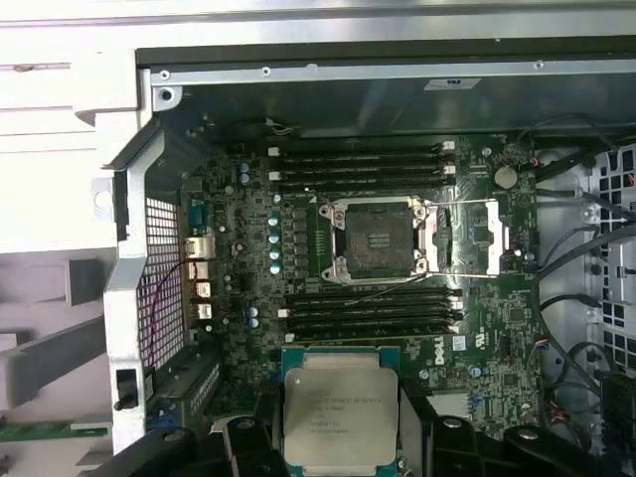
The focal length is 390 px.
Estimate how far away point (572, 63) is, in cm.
19.8
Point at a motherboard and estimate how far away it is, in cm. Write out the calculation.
Location: (383, 243)
Edge pixels: (192, 294), (534, 285)
Span in the image = sqrt((534 - 192)^2 + (294 - 285)^2) = 342 px
True span: about 30.2 cm
Depth = focal length * true span / span in the image = 390 * 30.2 / 342 = 34.4 cm
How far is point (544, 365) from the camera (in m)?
0.368
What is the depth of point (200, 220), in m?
0.337
